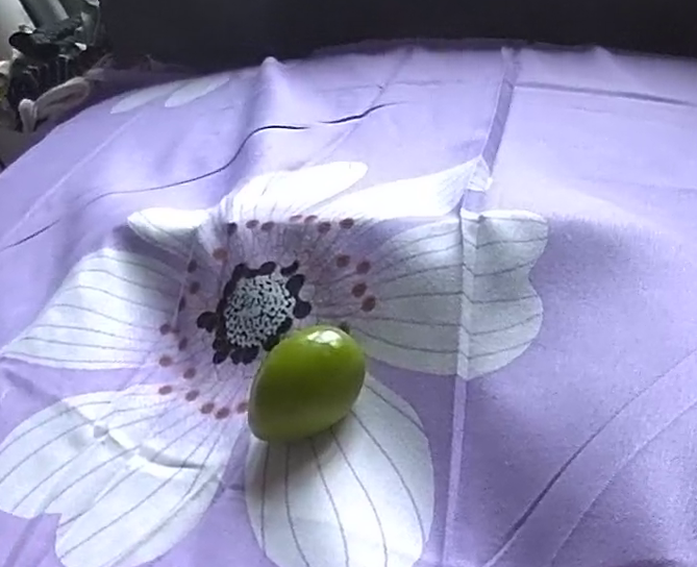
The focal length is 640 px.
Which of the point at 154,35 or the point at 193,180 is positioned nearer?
the point at 193,180

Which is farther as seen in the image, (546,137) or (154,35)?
(154,35)

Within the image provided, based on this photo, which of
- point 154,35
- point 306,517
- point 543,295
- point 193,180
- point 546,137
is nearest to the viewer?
point 306,517

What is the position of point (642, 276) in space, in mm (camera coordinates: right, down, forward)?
(103, -9, 210)

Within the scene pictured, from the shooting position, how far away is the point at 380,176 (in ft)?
1.08

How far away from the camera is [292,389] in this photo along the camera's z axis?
20.9cm

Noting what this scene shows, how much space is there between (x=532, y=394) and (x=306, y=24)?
0.52m

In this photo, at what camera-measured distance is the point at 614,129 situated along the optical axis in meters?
0.36

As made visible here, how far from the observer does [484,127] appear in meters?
0.37

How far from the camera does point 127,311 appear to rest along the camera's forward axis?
0.29m

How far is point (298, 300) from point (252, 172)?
4.52 inches

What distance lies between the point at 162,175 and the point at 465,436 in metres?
0.32

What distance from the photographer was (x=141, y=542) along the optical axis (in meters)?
0.19

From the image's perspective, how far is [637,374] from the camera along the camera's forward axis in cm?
17.8

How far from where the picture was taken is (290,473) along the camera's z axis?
208mm

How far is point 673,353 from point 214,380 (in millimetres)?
175

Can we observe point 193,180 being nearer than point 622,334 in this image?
No

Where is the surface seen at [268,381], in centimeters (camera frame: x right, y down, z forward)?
(-2.7, 3.3, 21.2)

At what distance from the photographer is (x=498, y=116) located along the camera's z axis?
1.246 feet

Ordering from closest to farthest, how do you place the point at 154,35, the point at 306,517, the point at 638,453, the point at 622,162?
the point at 638,453
the point at 306,517
the point at 622,162
the point at 154,35

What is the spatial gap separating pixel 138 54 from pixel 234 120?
316 millimetres

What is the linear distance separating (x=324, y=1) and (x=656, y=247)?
47.7 cm

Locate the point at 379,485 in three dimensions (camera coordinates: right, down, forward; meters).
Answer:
(0.011, 0.062, 0.196)
